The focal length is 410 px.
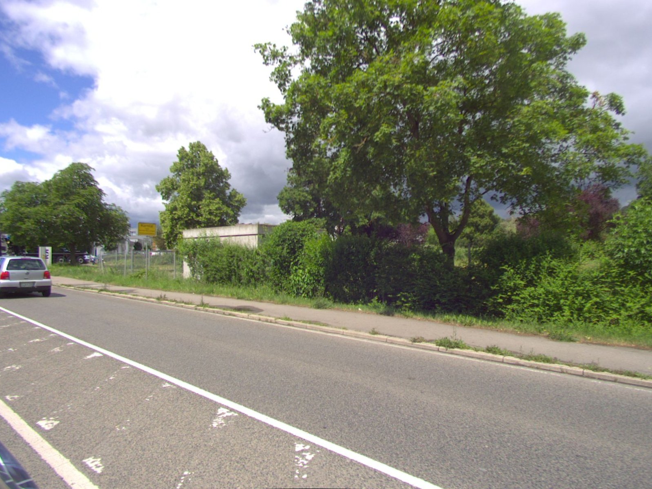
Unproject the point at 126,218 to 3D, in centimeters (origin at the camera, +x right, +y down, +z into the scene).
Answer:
(-2187, -272, 4382)

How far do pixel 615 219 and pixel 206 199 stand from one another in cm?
3351

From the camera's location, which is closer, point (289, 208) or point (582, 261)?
point (582, 261)

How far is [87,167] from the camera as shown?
1640 inches

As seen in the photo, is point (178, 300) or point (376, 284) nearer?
point (376, 284)

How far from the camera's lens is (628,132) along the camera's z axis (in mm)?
9018

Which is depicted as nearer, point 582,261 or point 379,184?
point 582,261

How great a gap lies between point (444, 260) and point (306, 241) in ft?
18.3

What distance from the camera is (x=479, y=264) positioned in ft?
33.0

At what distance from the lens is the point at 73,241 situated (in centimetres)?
3893

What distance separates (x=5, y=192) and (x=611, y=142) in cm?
4743

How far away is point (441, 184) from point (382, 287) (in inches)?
131

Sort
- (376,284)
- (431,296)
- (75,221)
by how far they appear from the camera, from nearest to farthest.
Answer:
1. (431,296)
2. (376,284)
3. (75,221)

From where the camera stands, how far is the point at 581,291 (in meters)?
8.77

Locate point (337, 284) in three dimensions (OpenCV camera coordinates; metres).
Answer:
(0.37, 1.25, 13.22)

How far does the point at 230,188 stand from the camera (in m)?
40.4

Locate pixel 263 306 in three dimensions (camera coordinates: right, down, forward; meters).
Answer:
(-1.81, 1.76, 11.77)

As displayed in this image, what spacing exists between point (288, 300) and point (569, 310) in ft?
24.1

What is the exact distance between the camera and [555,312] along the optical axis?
29.5ft

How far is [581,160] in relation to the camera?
33.9 ft

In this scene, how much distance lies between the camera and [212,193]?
3886 centimetres

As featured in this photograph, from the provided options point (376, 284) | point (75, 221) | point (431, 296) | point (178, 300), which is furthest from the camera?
point (75, 221)

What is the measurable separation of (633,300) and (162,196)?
37.8 meters
